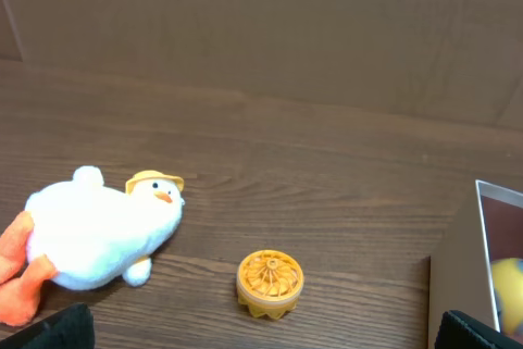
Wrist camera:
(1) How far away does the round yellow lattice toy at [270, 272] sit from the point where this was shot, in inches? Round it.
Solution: 11 inches.
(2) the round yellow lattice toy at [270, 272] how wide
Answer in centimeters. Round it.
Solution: 5 centimeters.
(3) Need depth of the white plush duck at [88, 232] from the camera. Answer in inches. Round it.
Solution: 9 inches.
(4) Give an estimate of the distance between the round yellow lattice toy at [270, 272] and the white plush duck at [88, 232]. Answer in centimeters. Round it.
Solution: 13 centimeters.
